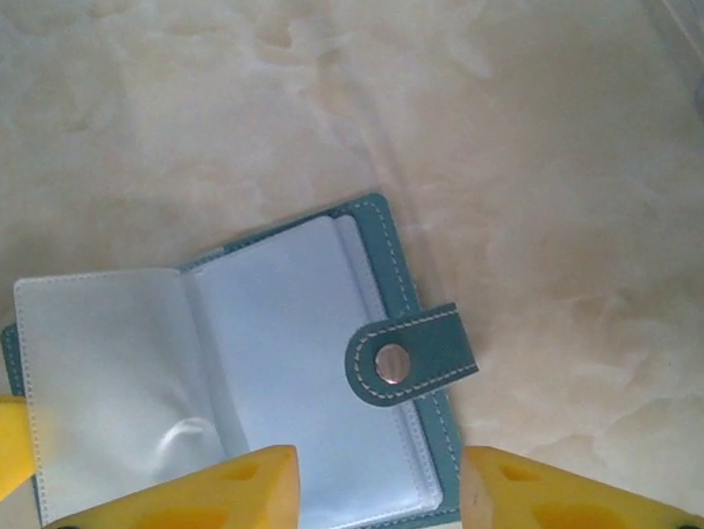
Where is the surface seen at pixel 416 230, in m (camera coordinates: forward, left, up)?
(0.171, -0.021, 0.011)

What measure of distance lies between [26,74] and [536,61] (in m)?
0.20

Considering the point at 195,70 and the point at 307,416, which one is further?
the point at 195,70

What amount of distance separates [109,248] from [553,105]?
16.4 centimetres

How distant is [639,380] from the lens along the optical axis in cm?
14.9

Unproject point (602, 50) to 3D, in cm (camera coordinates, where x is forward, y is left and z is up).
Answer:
(15.7, -7.5, 6.4)

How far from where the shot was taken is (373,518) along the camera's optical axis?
0.16 meters

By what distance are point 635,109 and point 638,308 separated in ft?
0.19

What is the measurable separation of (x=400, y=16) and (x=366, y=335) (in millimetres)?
105

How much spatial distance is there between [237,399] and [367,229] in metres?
0.07

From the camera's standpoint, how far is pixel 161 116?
0.20 meters

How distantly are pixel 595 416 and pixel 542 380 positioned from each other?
0.02m

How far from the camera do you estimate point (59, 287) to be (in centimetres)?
16.4

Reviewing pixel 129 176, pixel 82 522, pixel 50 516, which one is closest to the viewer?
pixel 82 522

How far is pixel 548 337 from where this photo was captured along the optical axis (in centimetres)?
15.7

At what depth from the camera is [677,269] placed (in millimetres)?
148

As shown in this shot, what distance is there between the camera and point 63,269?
0.689ft

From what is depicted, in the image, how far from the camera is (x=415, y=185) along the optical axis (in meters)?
0.17

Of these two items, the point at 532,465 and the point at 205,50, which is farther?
the point at 205,50

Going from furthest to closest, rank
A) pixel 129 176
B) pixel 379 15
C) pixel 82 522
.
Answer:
pixel 129 176
pixel 379 15
pixel 82 522

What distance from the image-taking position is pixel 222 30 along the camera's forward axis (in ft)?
0.64

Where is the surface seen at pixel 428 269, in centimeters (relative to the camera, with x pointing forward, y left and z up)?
(16.9, -2.4, -0.2)

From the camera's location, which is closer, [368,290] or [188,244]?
[368,290]
